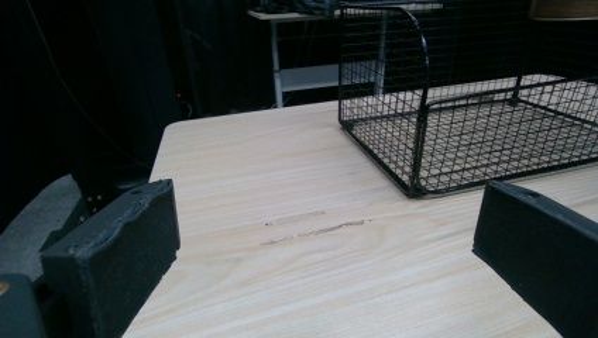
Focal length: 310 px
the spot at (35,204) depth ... 55 in.
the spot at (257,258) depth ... 10 in.
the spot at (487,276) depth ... 9 in.
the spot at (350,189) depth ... 13 in.
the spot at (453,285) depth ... 8 in.
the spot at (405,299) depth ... 8 in.
